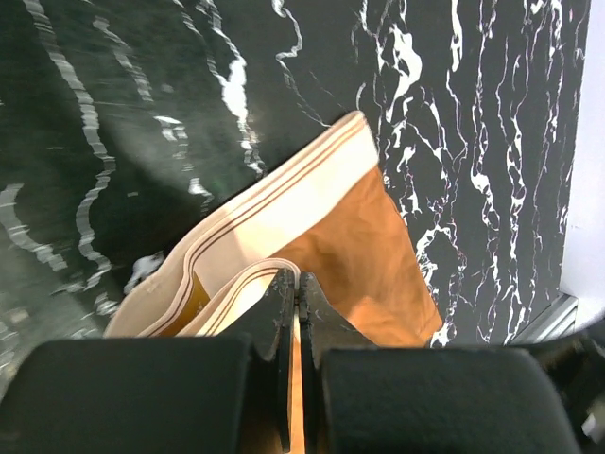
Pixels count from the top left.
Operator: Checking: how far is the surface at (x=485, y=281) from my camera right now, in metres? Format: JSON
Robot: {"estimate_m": 0.378}
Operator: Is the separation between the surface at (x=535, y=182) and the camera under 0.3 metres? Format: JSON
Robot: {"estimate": false}
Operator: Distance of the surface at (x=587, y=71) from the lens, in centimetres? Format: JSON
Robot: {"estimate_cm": 38.2}
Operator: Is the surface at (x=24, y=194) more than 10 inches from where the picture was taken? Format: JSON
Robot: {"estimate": false}
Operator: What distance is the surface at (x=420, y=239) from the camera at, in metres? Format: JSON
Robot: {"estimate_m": 0.300}
